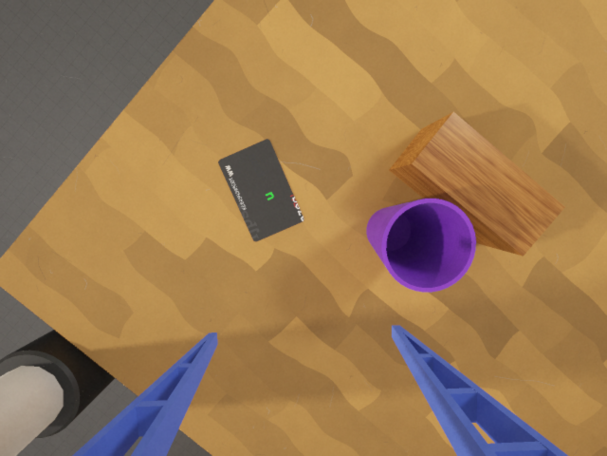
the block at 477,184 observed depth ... 25.2 centimeters
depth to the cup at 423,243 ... 28.7 centimeters
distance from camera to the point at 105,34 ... 108.9 centimeters
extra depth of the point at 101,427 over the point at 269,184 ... 92.2 centimeters
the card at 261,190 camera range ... 31.2 centimeters
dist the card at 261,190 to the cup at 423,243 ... 15.7 centimeters
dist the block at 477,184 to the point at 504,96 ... 12.0 centimeters
